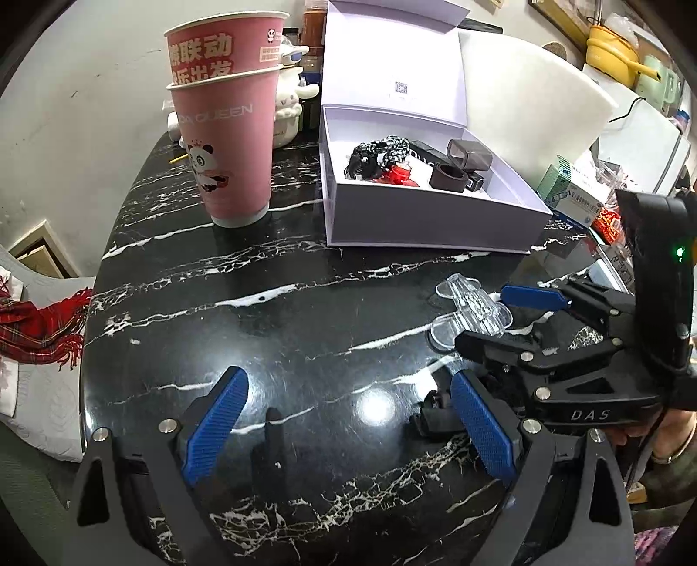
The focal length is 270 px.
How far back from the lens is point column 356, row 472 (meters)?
Approximately 0.120 meters.

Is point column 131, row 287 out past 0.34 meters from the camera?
No.

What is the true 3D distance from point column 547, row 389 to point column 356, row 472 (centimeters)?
Approximately 10.4 centimeters.

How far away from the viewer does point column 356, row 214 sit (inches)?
Approximately 7.6 inches.

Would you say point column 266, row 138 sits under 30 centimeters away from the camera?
Yes.

